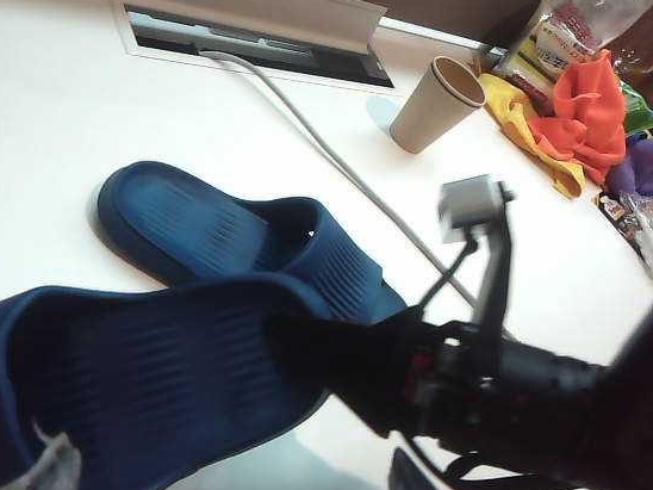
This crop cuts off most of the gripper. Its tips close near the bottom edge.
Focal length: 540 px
**Question:** What's the forward offset of the slipper @ (178, 225) from the fingertips along the tool axis? Answer in a sentence.
**Answer:** Measured along the approach axis, the fingertips are short of the slipper @ (178, 225) by 30.8 centimeters.

**Question:** is the slipper @ (178, 225) left of the jaws
Write 1 for yes and 0 for no.
**Answer:** 1

